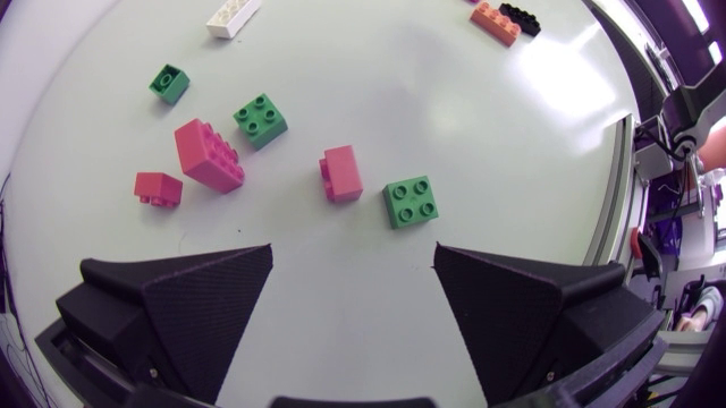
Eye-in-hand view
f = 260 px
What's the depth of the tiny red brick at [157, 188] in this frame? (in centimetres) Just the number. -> 15.5
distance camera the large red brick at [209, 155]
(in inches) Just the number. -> 5.3
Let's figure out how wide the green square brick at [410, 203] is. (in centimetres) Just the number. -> 3.3
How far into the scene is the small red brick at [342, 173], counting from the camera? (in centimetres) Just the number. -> 16.4
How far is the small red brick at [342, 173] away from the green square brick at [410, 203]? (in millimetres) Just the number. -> 51
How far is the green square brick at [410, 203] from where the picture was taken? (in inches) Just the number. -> 6.8
